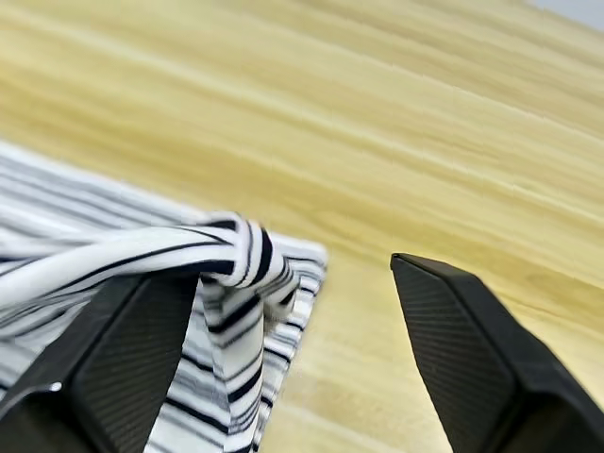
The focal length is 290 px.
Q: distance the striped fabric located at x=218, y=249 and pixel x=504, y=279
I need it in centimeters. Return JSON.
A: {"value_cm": 18.5}
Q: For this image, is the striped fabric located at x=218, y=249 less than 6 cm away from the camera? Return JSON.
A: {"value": false}
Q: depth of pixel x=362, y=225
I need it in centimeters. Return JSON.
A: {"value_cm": 19.0}
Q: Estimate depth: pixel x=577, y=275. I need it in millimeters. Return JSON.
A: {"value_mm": 191}
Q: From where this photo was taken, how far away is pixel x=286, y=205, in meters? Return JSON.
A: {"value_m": 0.191}
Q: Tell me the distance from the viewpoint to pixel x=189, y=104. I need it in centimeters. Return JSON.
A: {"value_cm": 23.5}
